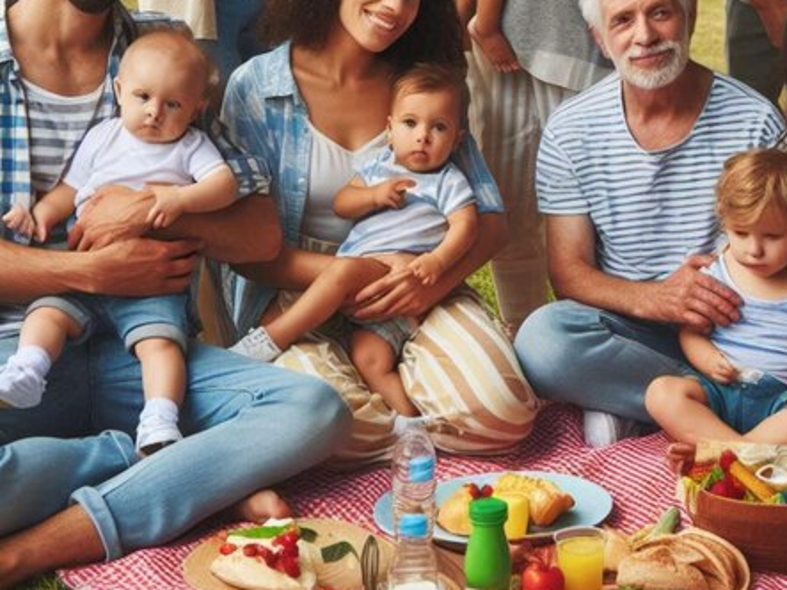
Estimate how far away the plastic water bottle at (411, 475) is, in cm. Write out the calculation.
Opposite edges: (397, 417), (397, 530)
True size: about 22.1 cm
Size in the image = 530 - 417 = 113 px
Focal length: about 1710 px
Distance = focal length * true size / size in the image = 1710 * 22.1 / 113 = 334.4 cm
